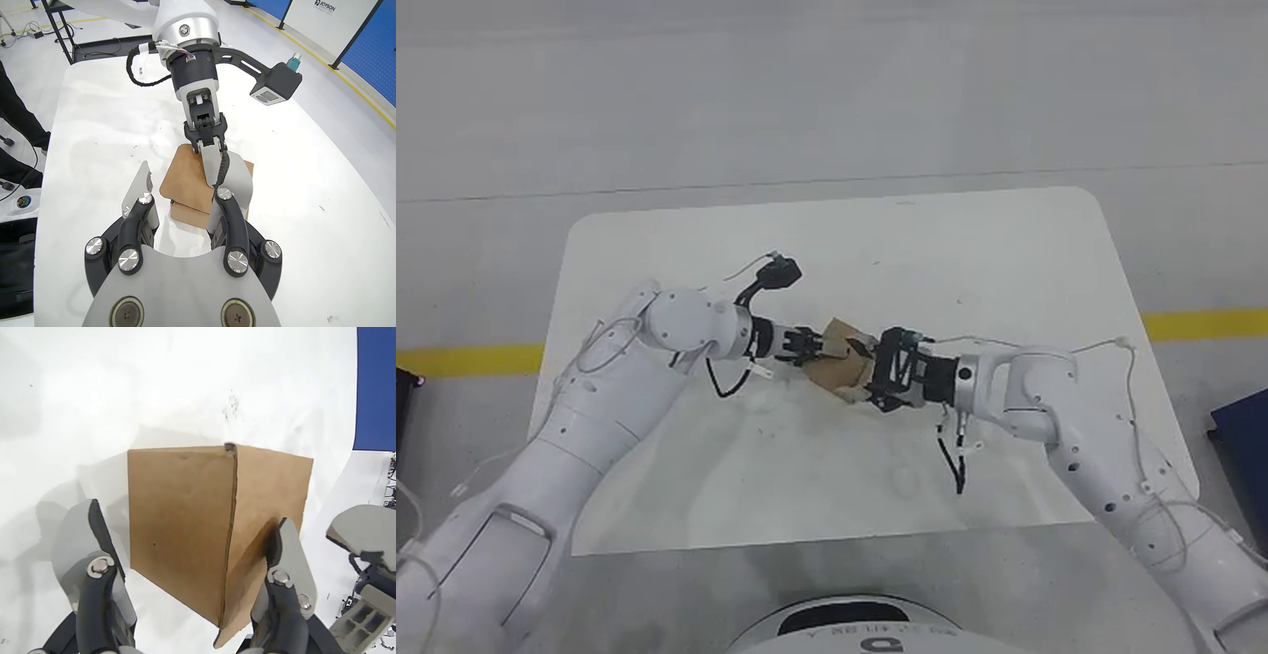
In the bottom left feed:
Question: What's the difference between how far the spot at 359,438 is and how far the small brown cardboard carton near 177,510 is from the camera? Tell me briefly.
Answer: I'd say 912 mm.

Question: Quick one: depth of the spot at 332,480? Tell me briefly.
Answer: About 462 mm.

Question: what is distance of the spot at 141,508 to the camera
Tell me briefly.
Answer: Looks like 135 mm.

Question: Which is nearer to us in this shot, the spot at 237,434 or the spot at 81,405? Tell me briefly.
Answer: the spot at 81,405

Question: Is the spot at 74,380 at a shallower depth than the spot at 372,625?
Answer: Yes.

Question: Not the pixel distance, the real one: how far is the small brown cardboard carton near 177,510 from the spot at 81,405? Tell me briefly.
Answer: It comes to 74 mm.

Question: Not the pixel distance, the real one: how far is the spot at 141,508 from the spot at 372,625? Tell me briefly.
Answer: Close to 167 mm.

